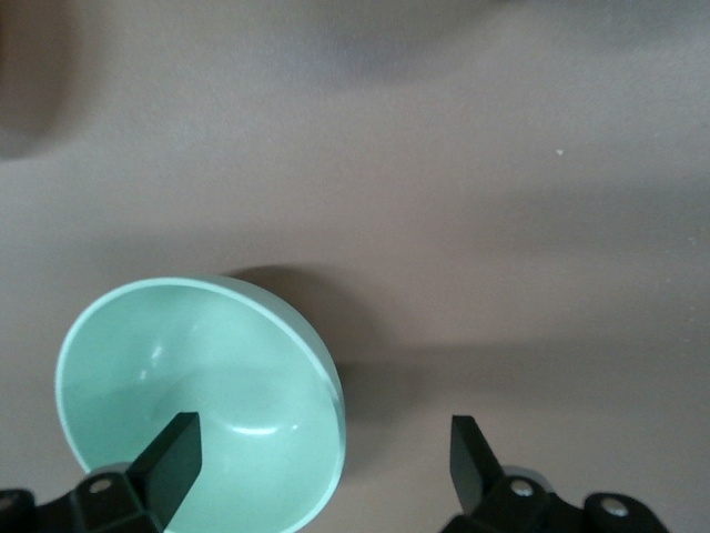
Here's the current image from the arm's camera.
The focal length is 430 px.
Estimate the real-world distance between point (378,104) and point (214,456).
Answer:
20.2 cm.
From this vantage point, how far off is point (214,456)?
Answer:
23.4 cm.
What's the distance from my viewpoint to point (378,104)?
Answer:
19.1 cm.
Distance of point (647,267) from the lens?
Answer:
19.1 cm.
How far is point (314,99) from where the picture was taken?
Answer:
19.5 cm.
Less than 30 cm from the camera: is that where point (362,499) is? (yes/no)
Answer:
Yes.
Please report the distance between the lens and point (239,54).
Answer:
19.5 cm.
